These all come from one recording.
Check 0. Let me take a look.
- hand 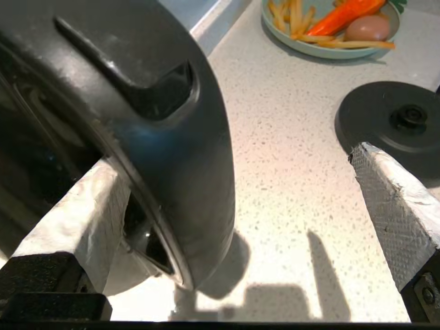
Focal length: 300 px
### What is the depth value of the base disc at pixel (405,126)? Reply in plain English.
The distance between the lens and the base disc at pixel (405,126) is 31 cm.

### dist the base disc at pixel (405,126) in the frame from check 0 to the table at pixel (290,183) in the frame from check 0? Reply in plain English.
A straight line from the base disc at pixel (405,126) in the frame from check 0 to the table at pixel (290,183) in the frame from check 0 would be 14 cm long.

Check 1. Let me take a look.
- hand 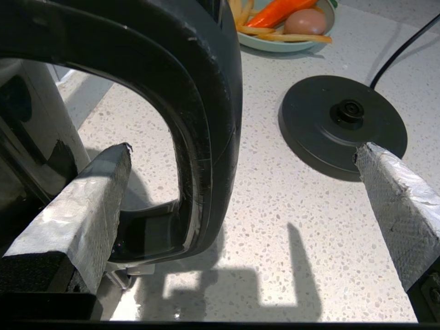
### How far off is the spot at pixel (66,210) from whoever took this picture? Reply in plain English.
The z-distance from the camera to the spot at pixel (66,210) is 9 cm.

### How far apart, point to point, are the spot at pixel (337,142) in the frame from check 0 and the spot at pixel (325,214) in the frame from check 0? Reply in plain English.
The estimated distance from the spot at pixel (325,214) in the frame from check 0 to the spot at pixel (337,142) in the frame from check 0 is 9 cm.

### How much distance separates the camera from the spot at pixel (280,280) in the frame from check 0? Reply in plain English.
In camera coordinates, the spot at pixel (280,280) in the frame from check 0 has a depth of 24 cm.

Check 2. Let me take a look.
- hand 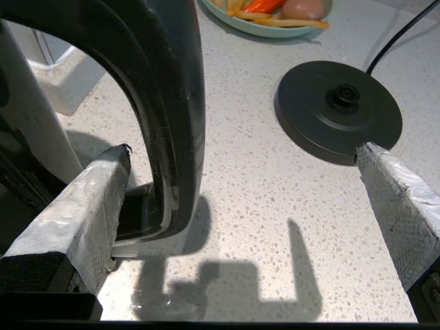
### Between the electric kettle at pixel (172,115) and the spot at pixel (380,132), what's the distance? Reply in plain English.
The distance separating the electric kettle at pixel (172,115) and the spot at pixel (380,132) is roughly 30 cm.

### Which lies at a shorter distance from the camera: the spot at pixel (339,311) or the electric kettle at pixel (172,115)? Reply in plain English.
Of the two, the spot at pixel (339,311) and the electric kettle at pixel (172,115), the one nearest the camera is the electric kettle at pixel (172,115).

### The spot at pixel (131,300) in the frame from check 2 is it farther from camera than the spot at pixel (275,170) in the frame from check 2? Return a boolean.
false

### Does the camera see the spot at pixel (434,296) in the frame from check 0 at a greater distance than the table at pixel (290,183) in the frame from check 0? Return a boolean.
false

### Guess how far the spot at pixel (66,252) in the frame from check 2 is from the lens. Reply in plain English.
From the lens, the spot at pixel (66,252) in the frame from check 2 is about 7 cm away.

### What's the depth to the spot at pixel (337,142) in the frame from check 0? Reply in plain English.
From where the picture was taken, the spot at pixel (337,142) in the frame from check 0 is about 33 cm away.

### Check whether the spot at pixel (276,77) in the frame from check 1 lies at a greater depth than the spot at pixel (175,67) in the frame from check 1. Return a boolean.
true

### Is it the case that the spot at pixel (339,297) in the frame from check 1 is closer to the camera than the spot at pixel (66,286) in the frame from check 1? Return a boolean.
false

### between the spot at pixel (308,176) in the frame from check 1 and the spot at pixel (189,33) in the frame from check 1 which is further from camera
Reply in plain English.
Ranking the spot at pixel (308,176) in the frame from check 1 and the spot at pixel (189,33) in the frame from check 1 by depth, the farther comes out as the spot at pixel (308,176) in the frame from check 1.

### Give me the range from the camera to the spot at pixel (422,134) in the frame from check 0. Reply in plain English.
Relative to the camera, the spot at pixel (422,134) in the frame from check 0 sits at a depth of 31 cm.

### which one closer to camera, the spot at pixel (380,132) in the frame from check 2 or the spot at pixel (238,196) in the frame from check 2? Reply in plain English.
The nearer to the camera, of the spot at pixel (380,132) in the frame from check 2 and the spot at pixel (238,196) in the frame from check 2, is the spot at pixel (238,196) in the frame from check 2.

